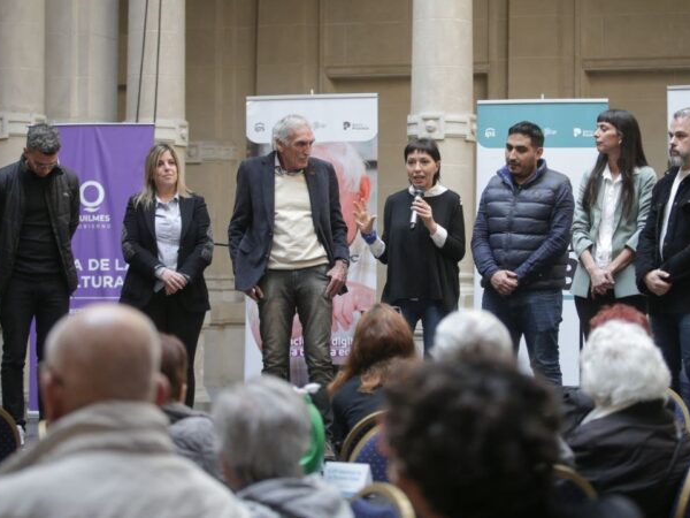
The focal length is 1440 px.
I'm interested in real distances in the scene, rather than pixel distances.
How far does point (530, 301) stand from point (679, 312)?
103 cm

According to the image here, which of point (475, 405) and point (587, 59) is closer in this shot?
point (475, 405)

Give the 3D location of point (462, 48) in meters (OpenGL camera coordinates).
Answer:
(0.89, 1.59, -10.88)

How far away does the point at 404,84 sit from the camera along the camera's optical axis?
13872 mm

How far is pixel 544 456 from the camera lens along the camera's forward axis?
240 centimetres

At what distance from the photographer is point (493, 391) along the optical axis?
93.4 inches

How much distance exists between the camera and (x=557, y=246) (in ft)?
23.6

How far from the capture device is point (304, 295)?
745 cm

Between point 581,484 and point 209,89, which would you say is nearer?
point 581,484

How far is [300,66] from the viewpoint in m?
13.9

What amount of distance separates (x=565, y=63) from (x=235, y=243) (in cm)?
660

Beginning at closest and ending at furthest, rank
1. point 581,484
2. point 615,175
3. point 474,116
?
point 581,484 → point 615,175 → point 474,116

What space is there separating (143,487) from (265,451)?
68 centimetres

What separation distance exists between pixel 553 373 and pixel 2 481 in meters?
5.12

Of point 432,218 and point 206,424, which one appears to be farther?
point 432,218

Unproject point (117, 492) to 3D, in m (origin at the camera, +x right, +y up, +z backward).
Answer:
(-0.38, -0.39, -2.40)

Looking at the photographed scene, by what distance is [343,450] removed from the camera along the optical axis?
4.48 metres

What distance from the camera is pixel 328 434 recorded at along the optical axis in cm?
685

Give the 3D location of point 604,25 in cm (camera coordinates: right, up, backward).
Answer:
(242, 217, -1332)

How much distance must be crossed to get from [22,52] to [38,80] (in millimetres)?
239

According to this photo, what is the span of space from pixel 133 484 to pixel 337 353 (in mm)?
7509

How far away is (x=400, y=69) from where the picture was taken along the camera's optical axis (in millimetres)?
13803

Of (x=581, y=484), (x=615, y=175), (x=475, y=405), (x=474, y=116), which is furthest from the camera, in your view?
(x=474, y=116)
